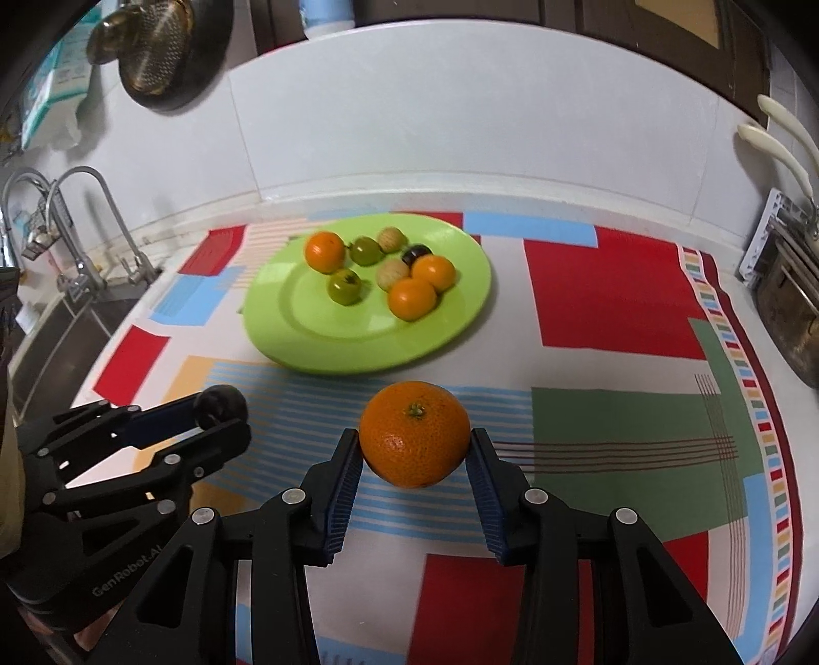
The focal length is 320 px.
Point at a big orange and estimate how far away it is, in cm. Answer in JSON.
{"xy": [413, 428], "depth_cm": 10.2}
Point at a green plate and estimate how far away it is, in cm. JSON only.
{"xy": [294, 322], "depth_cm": 24.7}
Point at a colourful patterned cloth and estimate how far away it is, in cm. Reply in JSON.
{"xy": [609, 370], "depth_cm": 20.1}
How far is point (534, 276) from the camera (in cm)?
27.2
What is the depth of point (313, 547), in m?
0.064
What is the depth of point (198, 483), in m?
0.164
